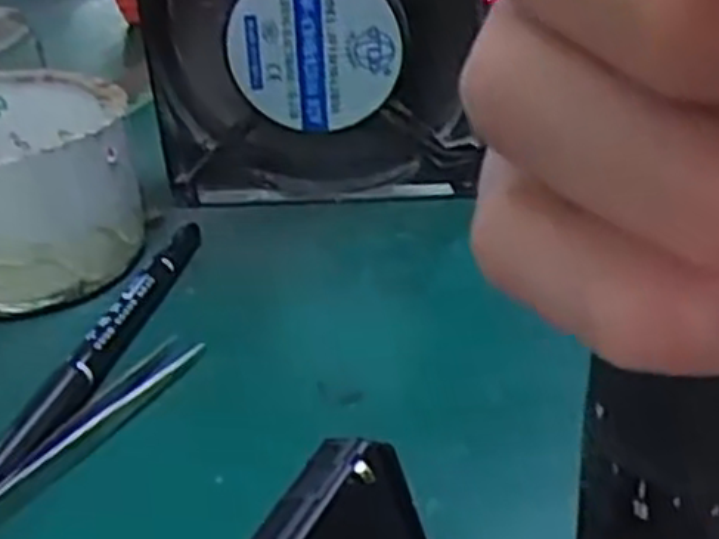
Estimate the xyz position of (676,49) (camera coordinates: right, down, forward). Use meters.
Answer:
(0.030, -0.021, 0.103)

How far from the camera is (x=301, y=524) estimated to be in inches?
6.88

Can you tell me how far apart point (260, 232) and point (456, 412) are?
0.120 meters

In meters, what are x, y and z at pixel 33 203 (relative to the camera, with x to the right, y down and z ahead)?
(-0.102, -0.021, 0.330)

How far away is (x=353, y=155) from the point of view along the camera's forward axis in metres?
0.410

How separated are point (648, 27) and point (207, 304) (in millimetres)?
256

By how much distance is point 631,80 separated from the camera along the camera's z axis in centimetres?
10.6

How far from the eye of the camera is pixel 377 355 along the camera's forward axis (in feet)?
1.053

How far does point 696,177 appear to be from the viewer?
0.107m

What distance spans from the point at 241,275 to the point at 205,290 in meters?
0.017

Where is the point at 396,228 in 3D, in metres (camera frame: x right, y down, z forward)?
(0.013, -0.015, 0.382)

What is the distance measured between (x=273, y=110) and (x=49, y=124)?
0.085m

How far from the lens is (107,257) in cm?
35.4

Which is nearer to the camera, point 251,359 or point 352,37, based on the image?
point 251,359

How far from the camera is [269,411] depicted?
0.301 metres

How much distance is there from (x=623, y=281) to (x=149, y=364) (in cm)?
21.9

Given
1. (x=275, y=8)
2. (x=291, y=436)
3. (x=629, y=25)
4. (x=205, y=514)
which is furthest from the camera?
(x=275, y=8)

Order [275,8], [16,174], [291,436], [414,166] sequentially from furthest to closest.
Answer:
[414,166], [275,8], [16,174], [291,436]

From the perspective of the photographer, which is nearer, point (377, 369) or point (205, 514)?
point (205, 514)

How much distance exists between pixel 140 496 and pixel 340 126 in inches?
6.54

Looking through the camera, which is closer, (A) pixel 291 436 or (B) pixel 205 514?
(B) pixel 205 514

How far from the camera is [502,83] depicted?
0.390 ft

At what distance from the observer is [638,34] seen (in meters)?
0.104
